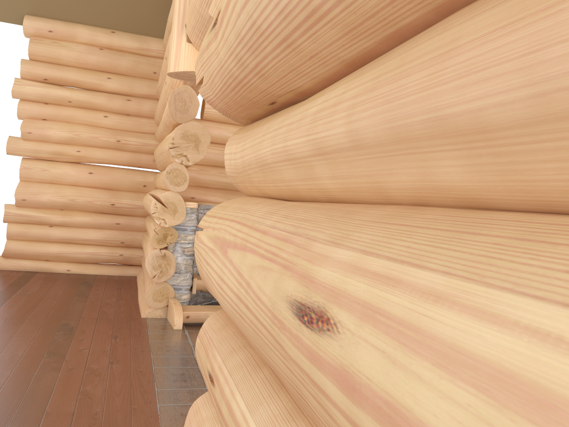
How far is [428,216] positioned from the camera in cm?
70

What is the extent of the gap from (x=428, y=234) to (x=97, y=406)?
3646 mm

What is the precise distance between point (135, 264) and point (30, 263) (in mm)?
1758

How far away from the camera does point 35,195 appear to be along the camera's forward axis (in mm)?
8504

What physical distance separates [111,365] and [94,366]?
0.15m

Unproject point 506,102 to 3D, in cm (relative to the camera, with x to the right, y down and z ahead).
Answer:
(25, -12, 55)

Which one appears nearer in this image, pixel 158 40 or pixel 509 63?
pixel 509 63

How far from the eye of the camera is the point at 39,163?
862cm

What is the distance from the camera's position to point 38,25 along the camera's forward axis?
8.35 m

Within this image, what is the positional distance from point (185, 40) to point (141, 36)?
5547mm

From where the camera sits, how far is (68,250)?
28.7 feet

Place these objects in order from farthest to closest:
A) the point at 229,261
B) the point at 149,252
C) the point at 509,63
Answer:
the point at 149,252 > the point at 229,261 > the point at 509,63

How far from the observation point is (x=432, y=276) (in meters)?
0.54

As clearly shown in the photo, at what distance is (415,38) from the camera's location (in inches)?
33.0

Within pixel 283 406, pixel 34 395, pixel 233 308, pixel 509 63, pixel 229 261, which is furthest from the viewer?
pixel 34 395

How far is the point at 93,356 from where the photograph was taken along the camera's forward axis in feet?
15.3

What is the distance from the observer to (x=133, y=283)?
27.7ft

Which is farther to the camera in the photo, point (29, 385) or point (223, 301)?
point (29, 385)

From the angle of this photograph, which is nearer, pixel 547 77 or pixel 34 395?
pixel 547 77

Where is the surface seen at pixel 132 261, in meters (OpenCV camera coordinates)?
(-2.80, 0.88, 9.08)

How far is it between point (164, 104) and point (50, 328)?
10.8 feet

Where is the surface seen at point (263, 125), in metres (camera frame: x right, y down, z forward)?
(-0.07, -0.30, 1.68)

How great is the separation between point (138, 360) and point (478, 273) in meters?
4.67
